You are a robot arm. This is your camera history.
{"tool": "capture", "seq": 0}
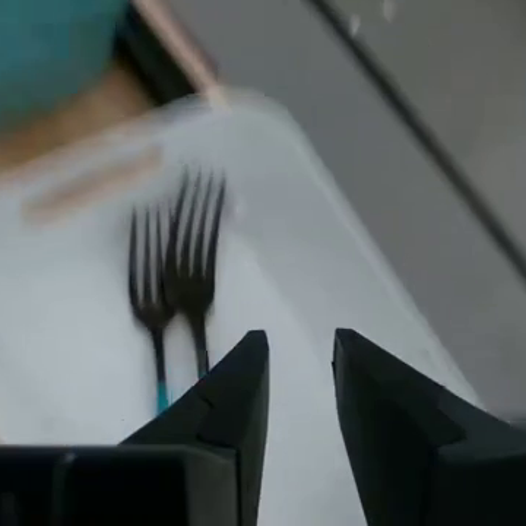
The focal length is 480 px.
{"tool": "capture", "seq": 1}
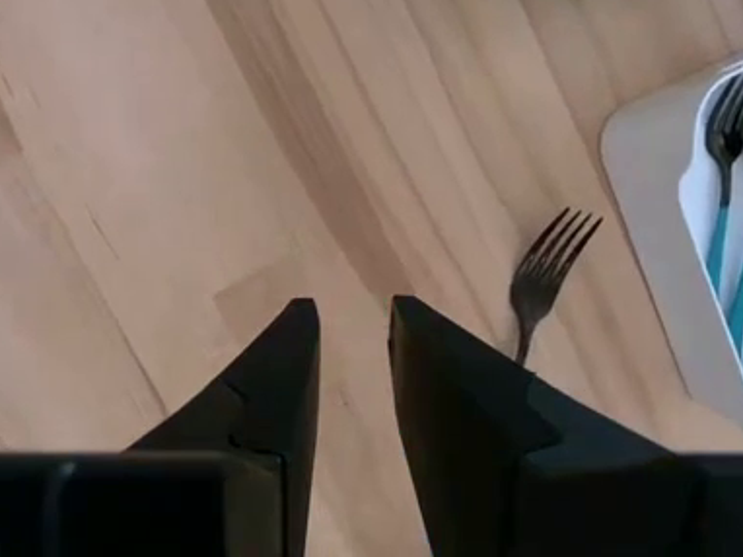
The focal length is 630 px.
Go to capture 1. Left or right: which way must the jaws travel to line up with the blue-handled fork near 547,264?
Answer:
right
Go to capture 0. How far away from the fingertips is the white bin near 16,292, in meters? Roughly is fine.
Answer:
0.15m
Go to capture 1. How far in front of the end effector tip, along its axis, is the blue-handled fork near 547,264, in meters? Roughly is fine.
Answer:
0.21m
